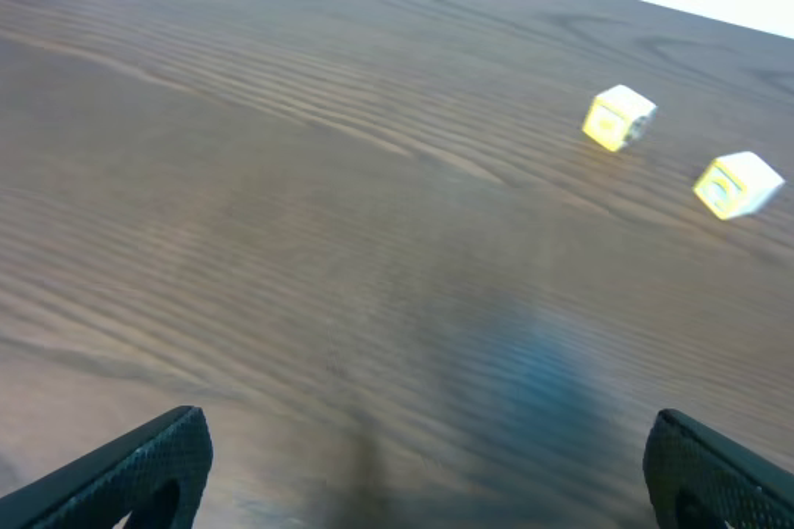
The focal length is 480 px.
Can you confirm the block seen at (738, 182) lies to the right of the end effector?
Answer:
yes
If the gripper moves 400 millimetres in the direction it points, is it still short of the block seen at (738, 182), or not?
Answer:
no
